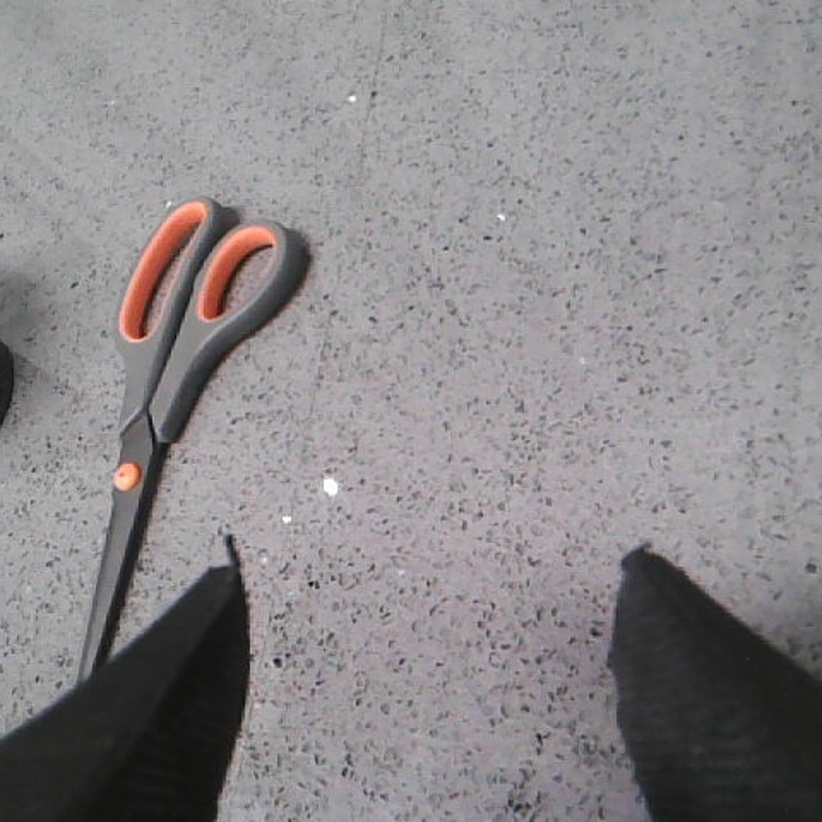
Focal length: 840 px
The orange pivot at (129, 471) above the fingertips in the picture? Yes
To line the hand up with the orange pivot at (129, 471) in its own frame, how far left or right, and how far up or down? Left by 10.8 cm, down by 6.1 cm
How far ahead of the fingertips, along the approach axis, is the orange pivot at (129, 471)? 17.4 cm
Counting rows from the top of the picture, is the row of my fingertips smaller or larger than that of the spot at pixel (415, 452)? Larger
